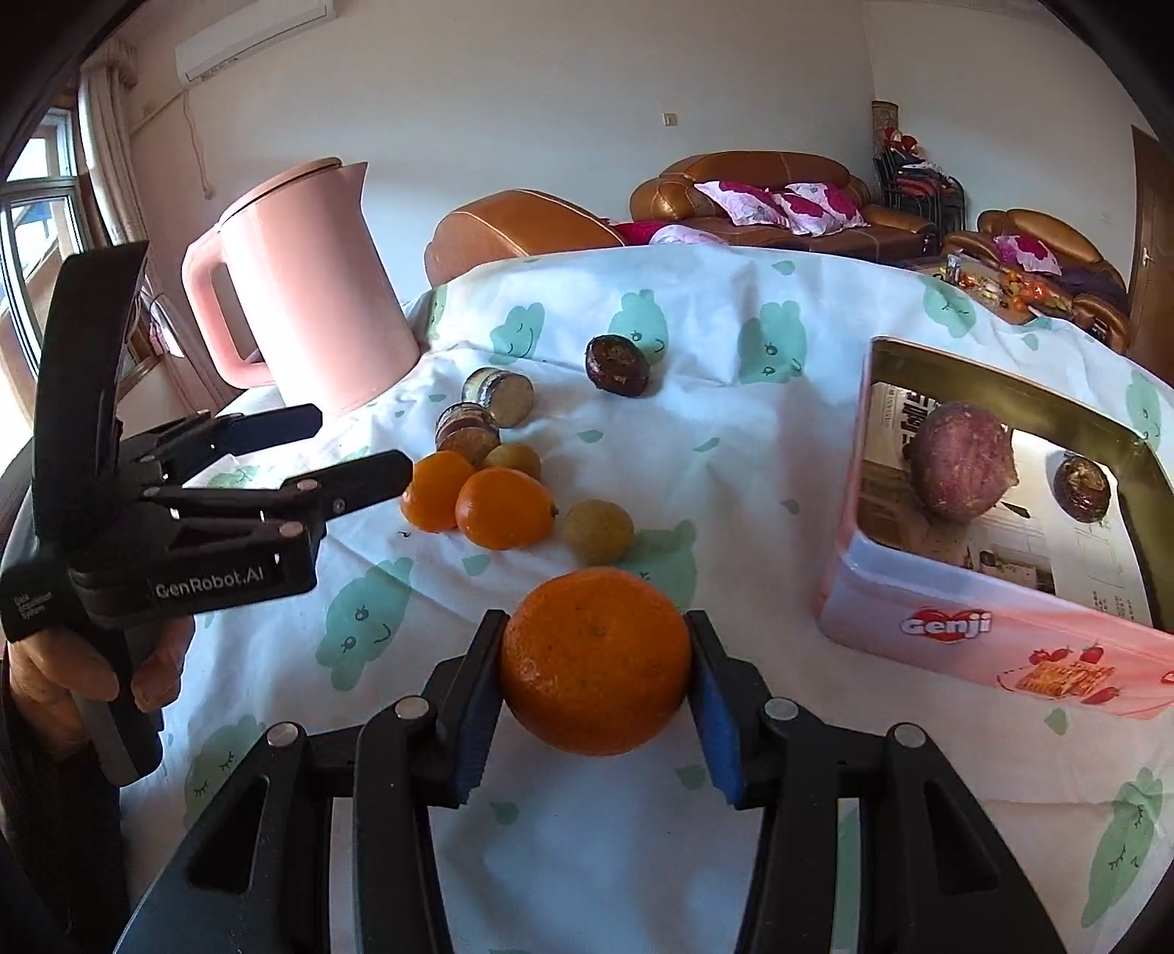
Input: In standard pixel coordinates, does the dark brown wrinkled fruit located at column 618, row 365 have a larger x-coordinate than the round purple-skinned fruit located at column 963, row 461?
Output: No
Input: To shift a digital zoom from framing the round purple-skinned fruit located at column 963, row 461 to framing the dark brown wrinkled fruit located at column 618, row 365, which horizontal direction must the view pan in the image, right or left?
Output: Left
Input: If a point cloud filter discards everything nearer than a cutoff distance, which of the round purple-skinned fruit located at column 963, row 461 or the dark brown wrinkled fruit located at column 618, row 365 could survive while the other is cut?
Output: The dark brown wrinkled fruit
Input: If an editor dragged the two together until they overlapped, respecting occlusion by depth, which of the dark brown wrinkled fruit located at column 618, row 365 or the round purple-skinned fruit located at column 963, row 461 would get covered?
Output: The dark brown wrinkled fruit
